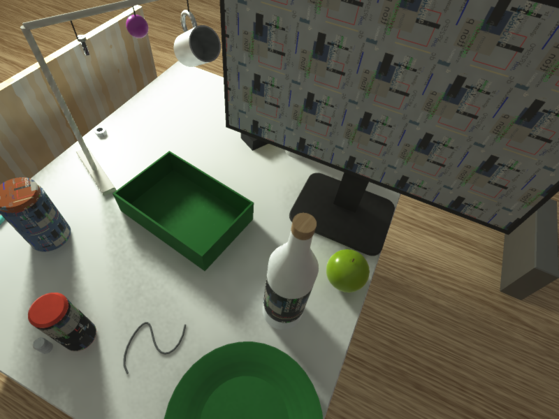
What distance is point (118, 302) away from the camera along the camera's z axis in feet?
2.16

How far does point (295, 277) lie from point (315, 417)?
9.72 inches

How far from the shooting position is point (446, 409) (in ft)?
3.94

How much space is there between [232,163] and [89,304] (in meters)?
0.45

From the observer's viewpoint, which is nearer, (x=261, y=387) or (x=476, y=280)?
(x=261, y=387)

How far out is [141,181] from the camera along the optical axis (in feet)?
2.55

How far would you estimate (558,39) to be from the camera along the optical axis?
41.9 centimetres

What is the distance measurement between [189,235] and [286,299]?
1.013ft

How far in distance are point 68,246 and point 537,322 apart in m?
1.68

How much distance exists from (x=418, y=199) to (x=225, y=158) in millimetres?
473

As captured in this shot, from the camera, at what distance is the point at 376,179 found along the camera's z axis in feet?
2.30

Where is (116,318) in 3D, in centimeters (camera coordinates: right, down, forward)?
(-29.7, 19.8, 64.0)

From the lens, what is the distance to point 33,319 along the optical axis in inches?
19.62

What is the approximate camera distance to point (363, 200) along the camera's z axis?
33.13 inches

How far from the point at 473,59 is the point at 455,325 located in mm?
1202

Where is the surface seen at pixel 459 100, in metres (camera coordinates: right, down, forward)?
(0.266, -0.162, 0.520)

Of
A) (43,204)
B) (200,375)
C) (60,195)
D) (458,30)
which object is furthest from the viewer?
(60,195)

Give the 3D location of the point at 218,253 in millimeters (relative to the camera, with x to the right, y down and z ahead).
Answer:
(-126, 91, 722)

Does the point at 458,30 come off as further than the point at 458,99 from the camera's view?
No

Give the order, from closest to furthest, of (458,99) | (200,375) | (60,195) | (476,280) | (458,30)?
1. (458,30)
2. (458,99)
3. (200,375)
4. (60,195)
5. (476,280)

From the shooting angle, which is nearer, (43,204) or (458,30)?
(458,30)

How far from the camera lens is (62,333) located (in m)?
0.53

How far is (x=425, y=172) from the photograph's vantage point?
2.101 ft
